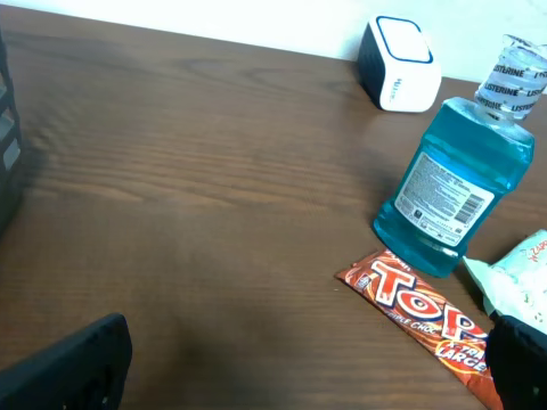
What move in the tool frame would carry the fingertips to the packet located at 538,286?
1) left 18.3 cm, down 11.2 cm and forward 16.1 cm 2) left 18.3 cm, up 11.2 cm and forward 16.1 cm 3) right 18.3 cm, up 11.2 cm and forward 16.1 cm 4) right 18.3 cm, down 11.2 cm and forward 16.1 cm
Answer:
4)
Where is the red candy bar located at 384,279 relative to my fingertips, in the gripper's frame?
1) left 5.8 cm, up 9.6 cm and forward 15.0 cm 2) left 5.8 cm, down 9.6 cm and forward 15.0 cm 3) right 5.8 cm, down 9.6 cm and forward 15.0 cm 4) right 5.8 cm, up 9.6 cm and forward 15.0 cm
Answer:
3)
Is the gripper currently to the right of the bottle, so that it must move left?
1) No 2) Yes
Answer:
1)
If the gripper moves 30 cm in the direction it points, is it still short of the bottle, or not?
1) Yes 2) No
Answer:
2)
